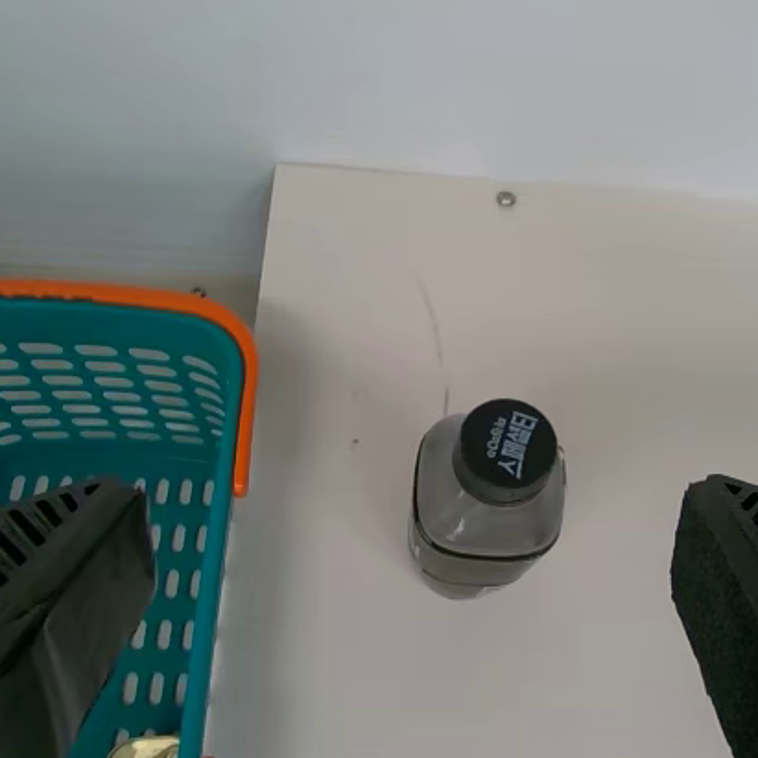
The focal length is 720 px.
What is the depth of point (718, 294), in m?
0.53
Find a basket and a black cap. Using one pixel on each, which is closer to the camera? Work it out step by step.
Basket: pixel (15, 388), depth ~ 48.8 cm
Black cap: pixel (504, 452), depth ~ 27.6 cm
Compare the depths: 27.6 < 48.8
Answer: black cap
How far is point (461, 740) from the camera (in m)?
0.39
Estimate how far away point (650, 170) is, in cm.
53.4
